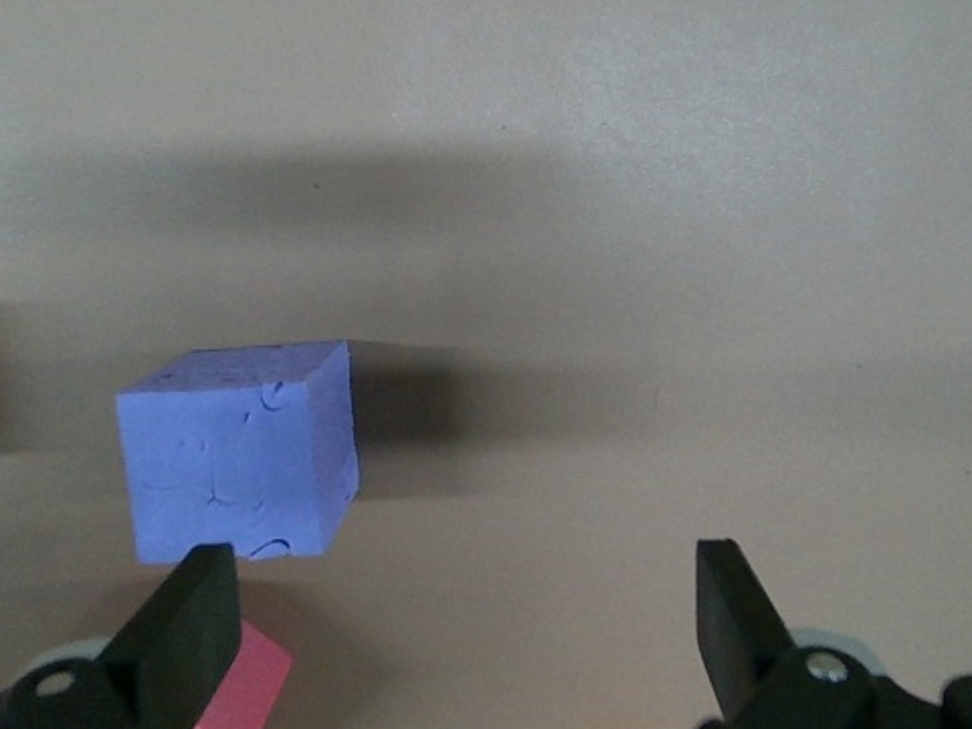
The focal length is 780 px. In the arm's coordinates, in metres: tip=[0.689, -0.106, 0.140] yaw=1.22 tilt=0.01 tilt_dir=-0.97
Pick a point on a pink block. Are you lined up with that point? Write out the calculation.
Pink block: at (243, 701)
Where the gripper would land: (491, 374)
Error right in the picture ≈ -0.093 m
Error up in the picture ≈ -0.114 m
Picture right, in the arm's axes = (cos(yaw), sin(yaw)) = (cos(1.22), sin(1.22)) = (0.344, 0.939)
Picture up, in the arm's axes = (-sin(yaw), cos(yaw)) = (-0.939, 0.344)
Move = error right × picture right + error up × picture up = -0.093 × (0.344, 0.939) + (-0.114) × (-0.939, 0.344) = (0.075, -0.127) m
Goal = tip + move = (0.689, -0.106) + (0.075, -0.127) = (0.764, -0.233) m
Length of the move = √(0.075² + (-0.127)²) = 0.147 m
Lined up (within 0.02 m)? 0.147 ≥ 0.02, so no
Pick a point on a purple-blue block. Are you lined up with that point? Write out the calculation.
Purple-blue block: at (239, 433)
Where the gripper would land: (491, 374)
Error right in the picture ≈ -0.079 m
Error up in the picture ≈ -0.002 m
Picture right, in the arm's axes = (cos(yaw), sin(yaw)) = (cos(1.22), sin(1.22)) = (0.344, 0.939)
Picture up, in the arm's axes = (-sin(yaw), cos(yaw)) = (-0.939, 0.344)
Move = error right × picture right + error up × picture up = -0.079 × (0.344, 0.939) + (-0.002) × (-0.939, 0.344) = (-0.025, -0.075) m
Goal = tip + move = (0.689, -0.106) + (-0.025, -0.075) = (0.664, -0.181) m
Length of the move = √((-0.025)² + (-0.075)²) = 0.079 m
Lined up (within 0.02 m)? 0.079 ≥ 0.02, so no
